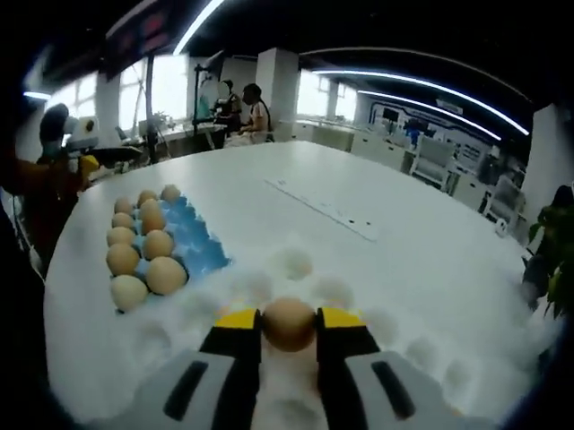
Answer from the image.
**Question:** depth of the spot at (434, 202)
Answer in inches. Round it.
**Answer:** 18

**Question:** Quick check: how far is the spot at (179, 348) from the spot at (320, 231)? Answer in inches. Round it.
**Answer:** 10

**Question:** what is distance of the spot at (240, 162) to the camera
Answer in inches. Round it.
**Answer:** 23

**Question:** Seen from the camera, which is farther off, the spot at (204, 140) or the spot at (320, 231)?
**Answer:** spot at (204, 140)

**Question:** What depth does the camera see the spot at (430, 253) at? Answer in inches. Round it.
**Answer:** 10

**Question:** How far is the spot at (394, 226) from me, looking through this camera? Answer in inches. Round it.
**Answer:** 13

**Question:** I need the actual distance from the spot at (394, 226) to the spot at (204, 140), not the on-screen one. Answer in inches. Round it.
**Answer:** 85

